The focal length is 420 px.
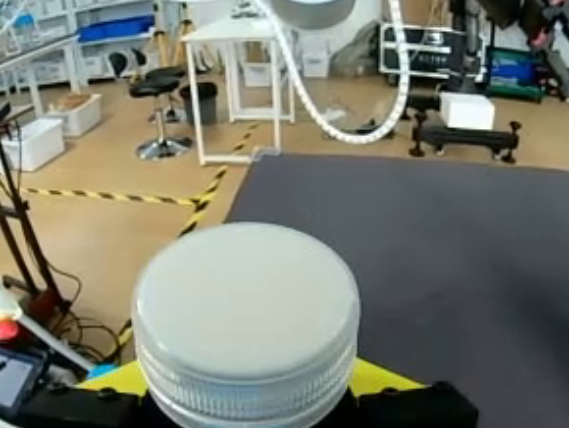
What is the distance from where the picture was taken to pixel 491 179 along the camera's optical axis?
52.3 centimetres

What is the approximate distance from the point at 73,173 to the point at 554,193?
237.7 cm

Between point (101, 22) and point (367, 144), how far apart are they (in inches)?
116.93

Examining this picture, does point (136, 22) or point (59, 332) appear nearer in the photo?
point (59, 332)

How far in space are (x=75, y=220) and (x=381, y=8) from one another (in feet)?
10.662

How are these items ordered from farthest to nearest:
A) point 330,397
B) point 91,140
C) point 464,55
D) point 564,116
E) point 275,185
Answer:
point 564,116, point 91,140, point 464,55, point 275,185, point 330,397

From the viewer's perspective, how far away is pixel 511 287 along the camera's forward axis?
13.78 inches

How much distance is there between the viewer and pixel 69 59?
113.66 inches

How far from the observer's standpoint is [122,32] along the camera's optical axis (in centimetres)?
347.9

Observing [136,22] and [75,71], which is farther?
[136,22]

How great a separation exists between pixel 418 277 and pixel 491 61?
12.204ft

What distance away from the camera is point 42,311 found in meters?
1.213

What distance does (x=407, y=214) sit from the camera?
0.457 m

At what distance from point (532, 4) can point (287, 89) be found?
277.7cm

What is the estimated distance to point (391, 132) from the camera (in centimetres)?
258.1

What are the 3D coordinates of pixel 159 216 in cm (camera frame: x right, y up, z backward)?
(-56.0, -1.4, -181.8)

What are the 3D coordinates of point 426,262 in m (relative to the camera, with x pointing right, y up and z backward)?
(0.139, -0.047, -0.389)

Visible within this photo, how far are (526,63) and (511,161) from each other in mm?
1787

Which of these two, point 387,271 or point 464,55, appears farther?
point 464,55

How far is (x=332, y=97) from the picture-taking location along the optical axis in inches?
127.07

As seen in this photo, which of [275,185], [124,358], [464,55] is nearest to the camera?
[275,185]

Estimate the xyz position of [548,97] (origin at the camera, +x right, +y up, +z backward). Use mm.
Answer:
(2583, 1123, -3343)

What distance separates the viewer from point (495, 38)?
3320mm
